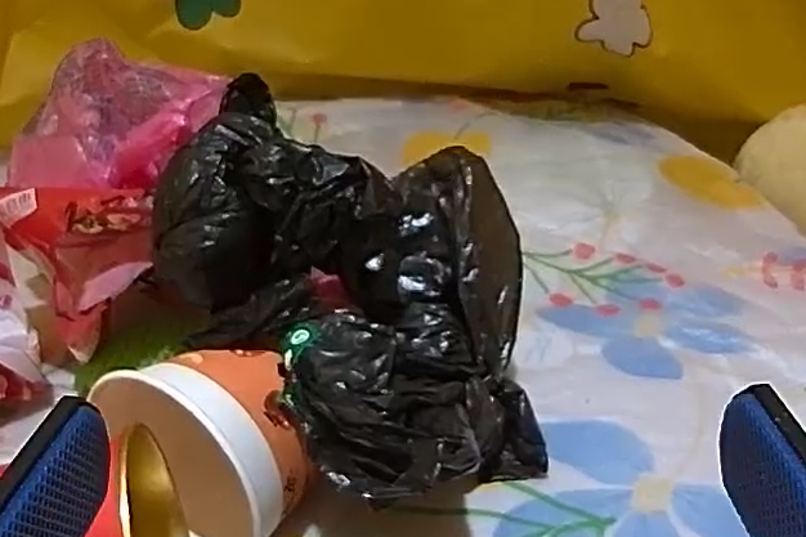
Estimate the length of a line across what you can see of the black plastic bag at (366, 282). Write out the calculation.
Physical size: about 12.5 cm
Edge pixels: (191, 304), (520, 264)
Size in pixels = sqrt((520 - 191)^2 + (304 - 264)^2) = 331 px
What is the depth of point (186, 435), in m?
0.217
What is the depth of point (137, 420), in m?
0.222
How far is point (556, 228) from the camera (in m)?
0.459
